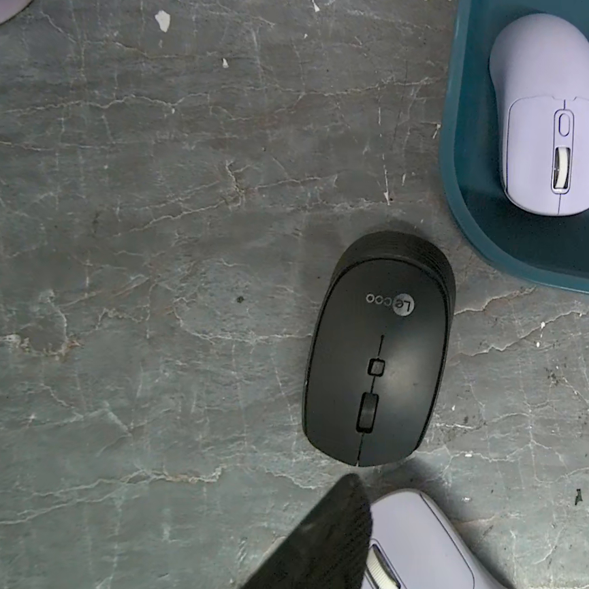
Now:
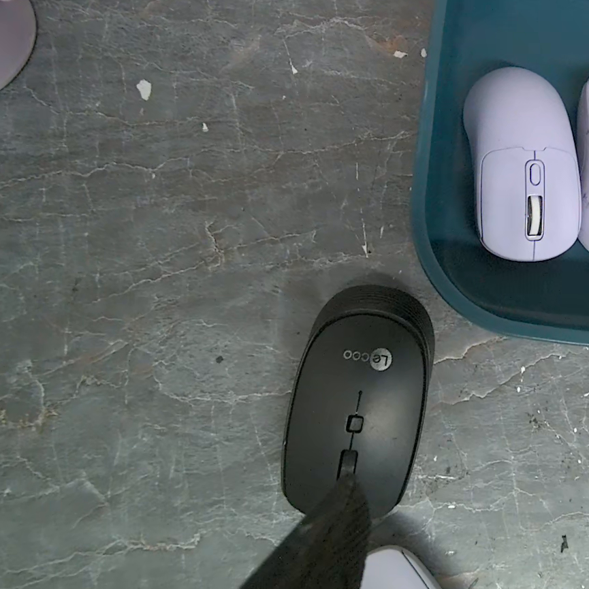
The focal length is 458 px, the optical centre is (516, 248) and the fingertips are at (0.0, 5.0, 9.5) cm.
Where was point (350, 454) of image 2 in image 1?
[371, 397]
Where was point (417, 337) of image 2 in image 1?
[440, 284]
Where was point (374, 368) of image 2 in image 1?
[396, 313]
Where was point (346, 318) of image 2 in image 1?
[369, 262]
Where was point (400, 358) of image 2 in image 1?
[423, 304]
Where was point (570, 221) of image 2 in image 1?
out of view
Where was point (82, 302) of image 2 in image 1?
[103, 235]
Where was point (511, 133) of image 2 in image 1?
[540, 81]
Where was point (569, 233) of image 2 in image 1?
out of view
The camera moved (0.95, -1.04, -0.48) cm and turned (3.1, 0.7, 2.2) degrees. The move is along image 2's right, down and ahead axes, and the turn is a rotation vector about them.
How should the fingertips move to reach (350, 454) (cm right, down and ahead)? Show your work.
Same point in image 1: (371, 397)
Lens distortion: small, but non-square pixels can throw off triangulation
Depth ≈ 19.9 cm
Right of the camera ≈ -7.2 cm
Down from the camera ≈ 8.4 cm
From the fingertips = (right, down, depth) - fingertips = (-7.2, 8.4, 19.9) - (0.0, 5.0, 9.5) = (-7.2, 3.4, 10.4) cm
Would the fingertips close on that exact spot? no
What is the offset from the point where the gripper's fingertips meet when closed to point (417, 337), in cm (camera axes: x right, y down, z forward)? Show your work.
Same point in image 1: (440, 284)
Lens distortion: small, but non-square pixels can throw off triangulation
Depth ≈ 21.5 cm
Right of the camera ≈ -4.6 cm
Down from the camera ≈ 3.9 cm
From the fingertips = (right, down, depth) - fingertips = (-4.6, 3.9, 21.5) - (0.0, 5.0, 9.5) = (-4.6, -1.1, 12.0) cm
Would the fingertips close on that exact spot? no
